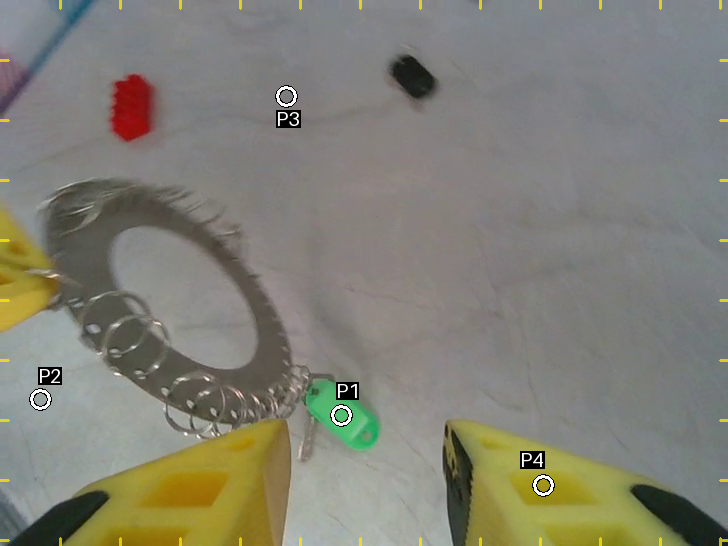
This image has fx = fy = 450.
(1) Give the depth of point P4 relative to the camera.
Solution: It's about 7.1 cm away.
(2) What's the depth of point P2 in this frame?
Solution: Its depth is about 35.3 cm.
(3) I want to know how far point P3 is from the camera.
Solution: Its depth is about 39.2 cm.
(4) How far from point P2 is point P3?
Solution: About 32.2 cm.
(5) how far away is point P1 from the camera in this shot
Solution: The depth is 25.1 cm.
